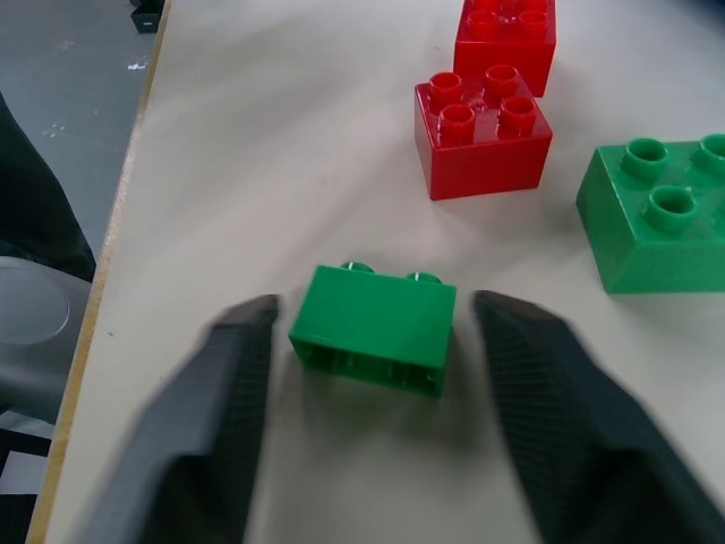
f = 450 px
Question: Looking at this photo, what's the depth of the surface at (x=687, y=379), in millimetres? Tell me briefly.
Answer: The depth of the surface at (x=687, y=379) is 92 millimetres.

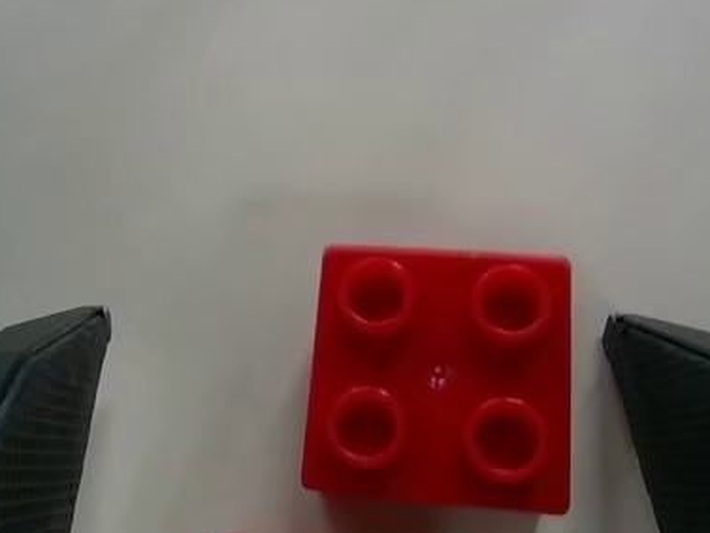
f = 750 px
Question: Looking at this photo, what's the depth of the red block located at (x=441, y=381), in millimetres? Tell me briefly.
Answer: The depth of the red block located at (x=441, y=381) is 92 millimetres.

